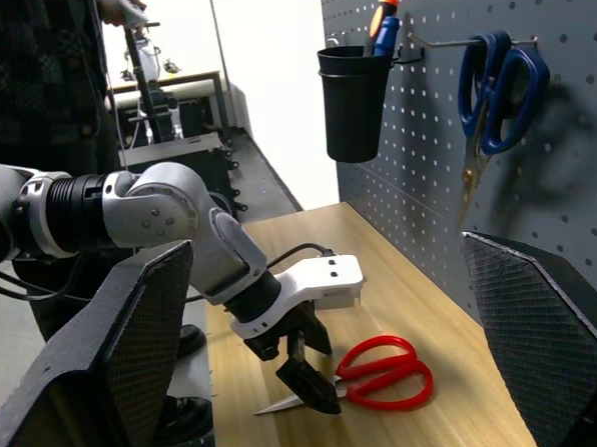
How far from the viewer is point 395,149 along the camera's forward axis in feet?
1.735

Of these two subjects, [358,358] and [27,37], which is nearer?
[358,358]

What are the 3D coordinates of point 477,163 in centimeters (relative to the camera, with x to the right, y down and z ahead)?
(14.9, -5.0, 33.2)

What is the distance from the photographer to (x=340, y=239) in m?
0.666

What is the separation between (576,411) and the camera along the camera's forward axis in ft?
0.210

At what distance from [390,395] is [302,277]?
5.67 inches

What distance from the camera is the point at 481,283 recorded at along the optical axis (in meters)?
0.094

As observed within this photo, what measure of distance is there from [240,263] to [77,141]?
54.8 centimetres

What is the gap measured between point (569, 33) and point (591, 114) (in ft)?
0.174

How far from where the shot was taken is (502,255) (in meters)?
0.085

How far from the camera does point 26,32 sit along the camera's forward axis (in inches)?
24.11

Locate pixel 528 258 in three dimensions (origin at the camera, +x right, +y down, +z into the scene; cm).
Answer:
(4.5, 0.7, 7.7)

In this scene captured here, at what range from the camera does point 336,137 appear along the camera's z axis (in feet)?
1.521

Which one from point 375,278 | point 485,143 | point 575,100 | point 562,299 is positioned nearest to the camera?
point 562,299

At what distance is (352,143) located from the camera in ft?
1.500

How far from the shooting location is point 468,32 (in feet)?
1.102

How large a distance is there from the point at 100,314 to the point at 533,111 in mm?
303

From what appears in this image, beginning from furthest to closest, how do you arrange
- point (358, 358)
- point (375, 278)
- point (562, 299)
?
point (375, 278), point (358, 358), point (562, 299)

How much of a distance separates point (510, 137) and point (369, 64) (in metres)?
0.165

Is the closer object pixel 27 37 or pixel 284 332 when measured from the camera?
pixel 284 332

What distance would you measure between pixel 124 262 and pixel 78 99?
73.9 cm

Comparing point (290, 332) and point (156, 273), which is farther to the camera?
point (290, 332)

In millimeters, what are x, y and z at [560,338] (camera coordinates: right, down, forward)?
(45, 20, 67)
